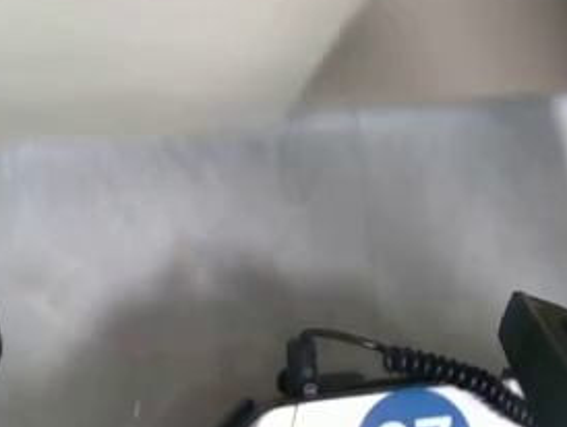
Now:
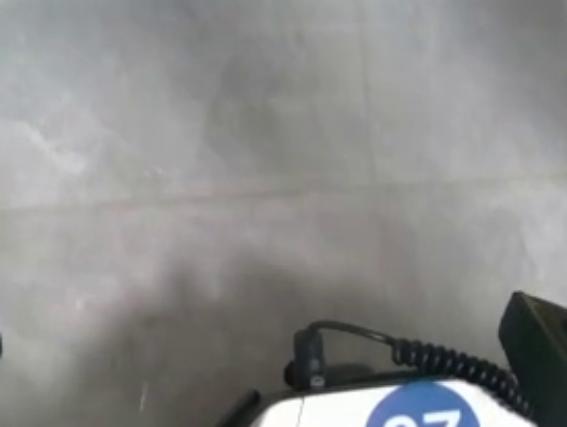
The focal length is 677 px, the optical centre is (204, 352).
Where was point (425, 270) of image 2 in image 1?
out of view
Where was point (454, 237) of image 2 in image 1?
hidden
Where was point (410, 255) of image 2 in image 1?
out of view
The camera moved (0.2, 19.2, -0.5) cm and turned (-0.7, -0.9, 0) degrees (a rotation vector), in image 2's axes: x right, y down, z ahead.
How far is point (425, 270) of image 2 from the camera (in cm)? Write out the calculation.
Same point in image 1: out of view, so can't triangulate
Depth ~ 75.5 cm
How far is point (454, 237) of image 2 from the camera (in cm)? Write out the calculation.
Same point in image 1: hidden, so can't triangulate
Depth ~ 75.6 cm
